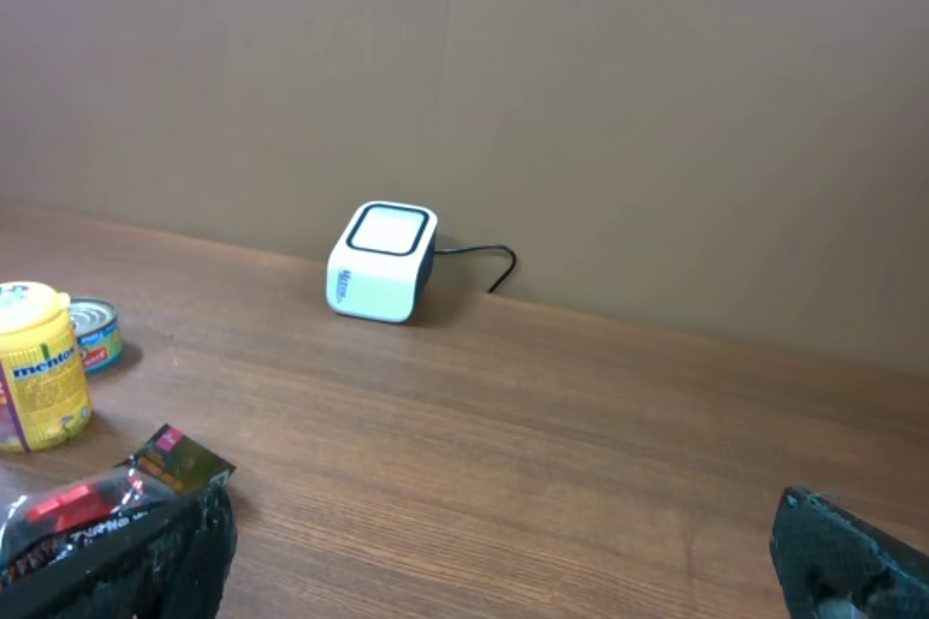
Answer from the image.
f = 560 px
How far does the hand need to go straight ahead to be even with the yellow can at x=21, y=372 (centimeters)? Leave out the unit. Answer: 20.0
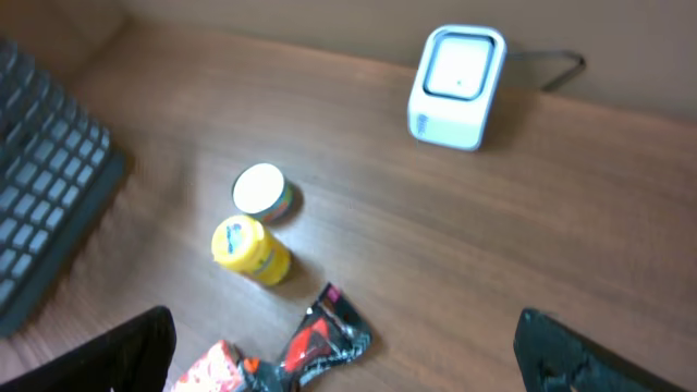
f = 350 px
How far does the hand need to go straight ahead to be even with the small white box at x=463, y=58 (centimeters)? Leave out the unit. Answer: 37.2
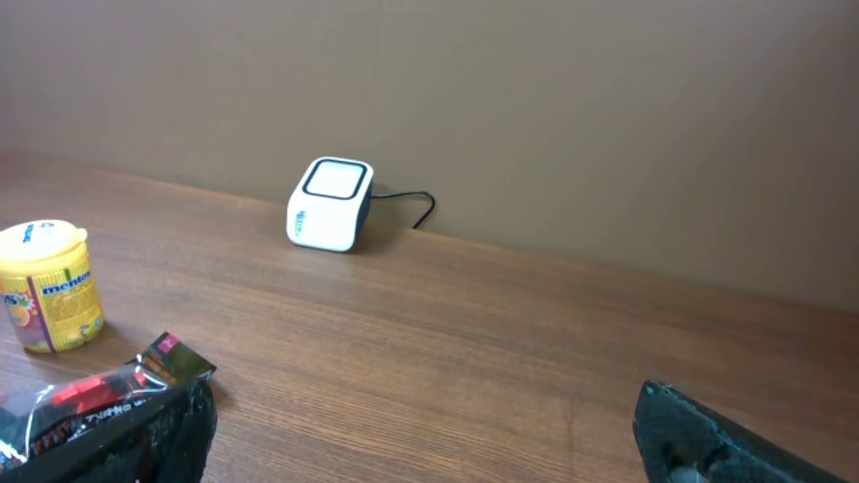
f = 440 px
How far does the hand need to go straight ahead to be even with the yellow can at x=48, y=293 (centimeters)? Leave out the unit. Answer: 20.1
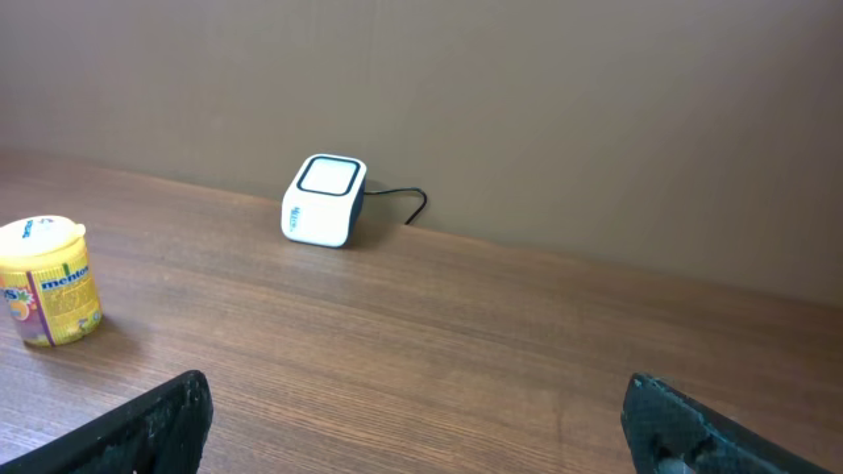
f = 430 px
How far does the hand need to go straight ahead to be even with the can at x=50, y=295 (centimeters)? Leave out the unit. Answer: 20.1
